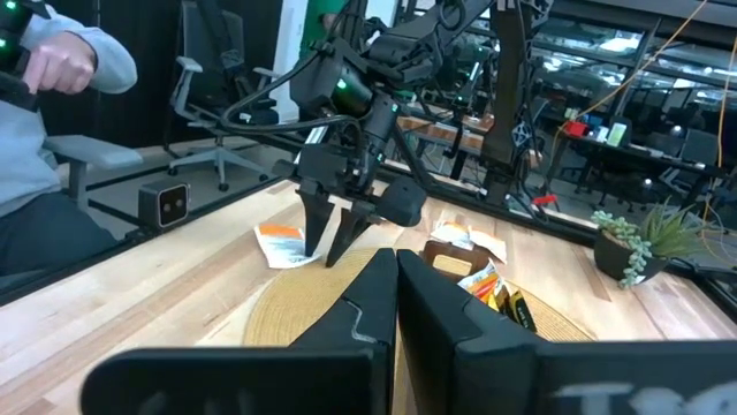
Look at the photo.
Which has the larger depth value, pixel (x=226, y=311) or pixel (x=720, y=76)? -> Pixel (x=720, y=76).
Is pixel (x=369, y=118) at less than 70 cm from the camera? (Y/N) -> Y.
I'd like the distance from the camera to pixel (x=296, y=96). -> 37.8 cm.
